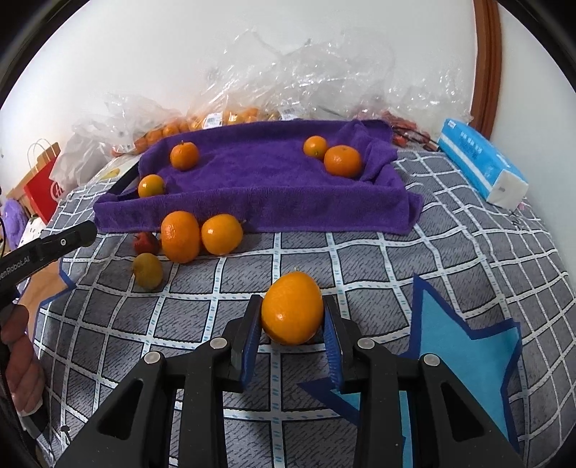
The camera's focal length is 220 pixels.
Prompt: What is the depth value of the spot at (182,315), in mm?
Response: Roughly 131 millimetres.

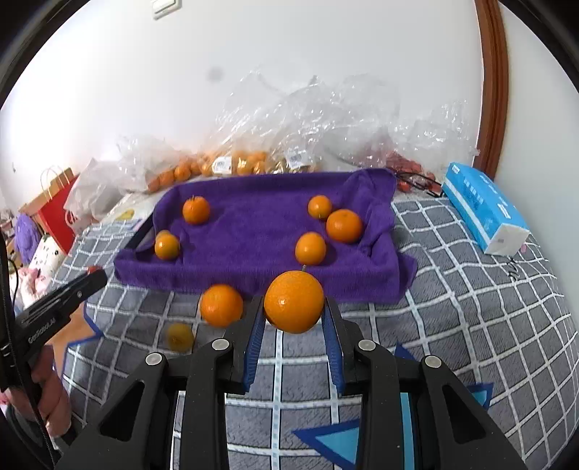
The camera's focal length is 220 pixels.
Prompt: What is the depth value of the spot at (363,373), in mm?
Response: Roughly 67 millimetres.

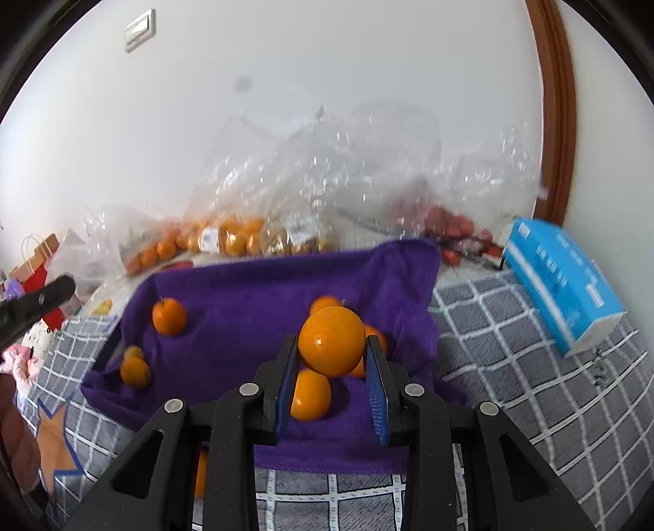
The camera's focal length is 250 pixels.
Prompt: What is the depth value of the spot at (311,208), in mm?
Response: Roughly 315 millimetres.

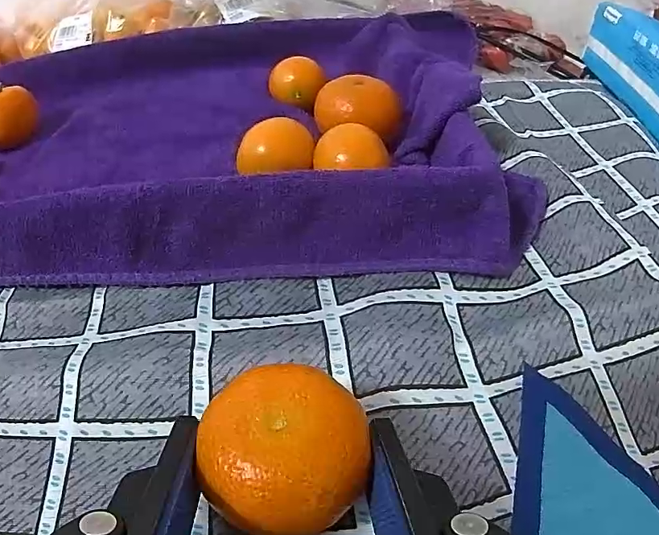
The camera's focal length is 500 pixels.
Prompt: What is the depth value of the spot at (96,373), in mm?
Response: Roughly 144 millimetres.

